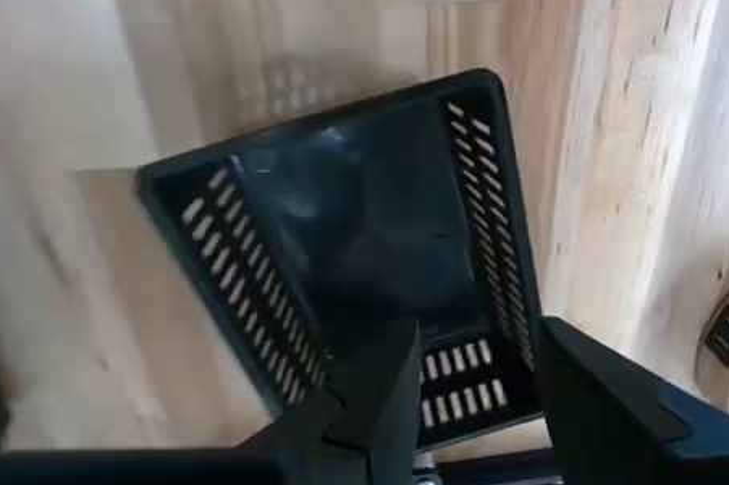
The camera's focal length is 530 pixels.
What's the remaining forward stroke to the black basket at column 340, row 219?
approximately 0.122 meters
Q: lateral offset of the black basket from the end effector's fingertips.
left 0.051 meters
